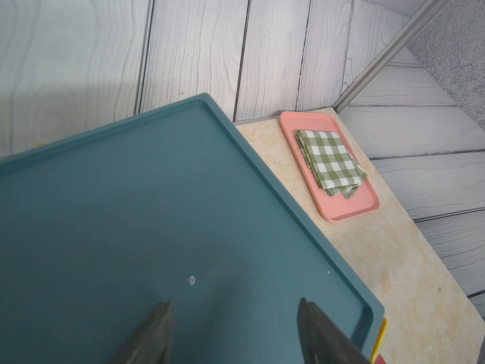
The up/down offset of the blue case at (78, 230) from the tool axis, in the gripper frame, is 3 centimetres up.
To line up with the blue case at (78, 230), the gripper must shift left.
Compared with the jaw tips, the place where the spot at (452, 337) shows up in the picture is lower.
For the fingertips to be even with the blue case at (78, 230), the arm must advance 2 centimetres.
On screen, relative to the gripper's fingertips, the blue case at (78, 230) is higher.
